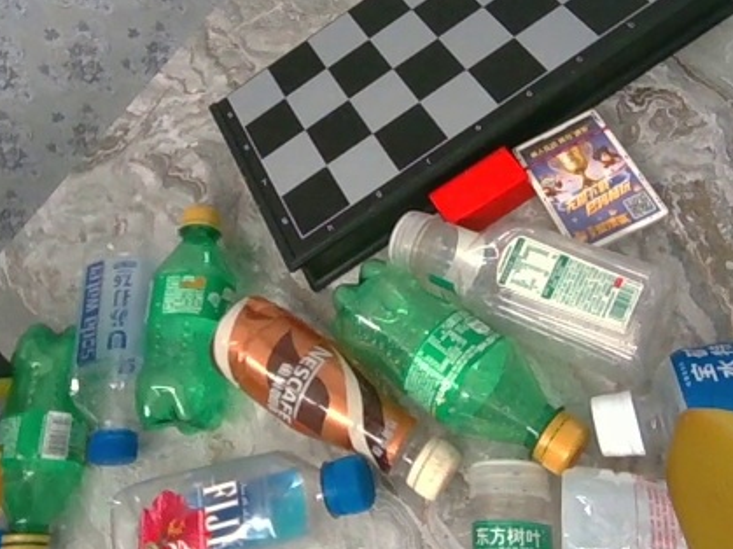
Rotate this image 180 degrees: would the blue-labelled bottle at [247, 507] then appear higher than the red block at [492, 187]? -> Yes
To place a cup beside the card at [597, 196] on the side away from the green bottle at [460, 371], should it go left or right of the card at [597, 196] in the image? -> Right
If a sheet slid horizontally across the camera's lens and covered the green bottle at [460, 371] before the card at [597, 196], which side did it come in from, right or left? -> Left
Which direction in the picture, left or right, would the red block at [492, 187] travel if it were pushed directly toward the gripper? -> Left
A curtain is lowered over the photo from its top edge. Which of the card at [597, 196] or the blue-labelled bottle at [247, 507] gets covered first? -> The card
